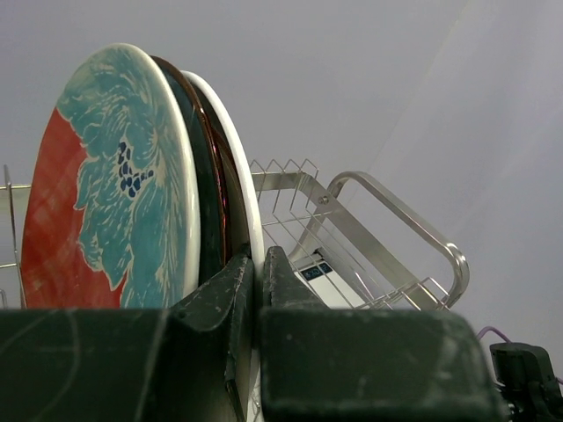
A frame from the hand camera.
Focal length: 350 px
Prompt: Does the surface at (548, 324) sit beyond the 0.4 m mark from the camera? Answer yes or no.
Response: yes

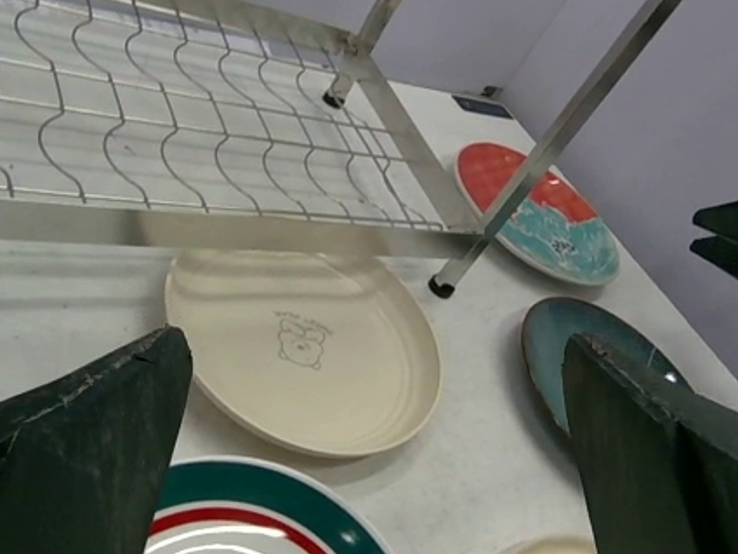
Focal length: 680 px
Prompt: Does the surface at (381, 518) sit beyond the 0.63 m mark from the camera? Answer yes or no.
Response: no

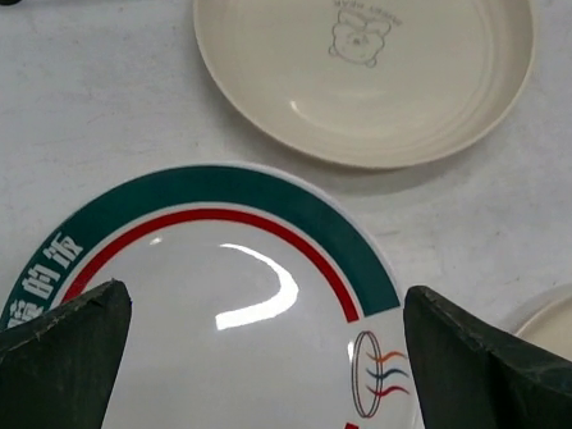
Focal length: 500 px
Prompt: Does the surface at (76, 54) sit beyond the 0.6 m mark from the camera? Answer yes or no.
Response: no

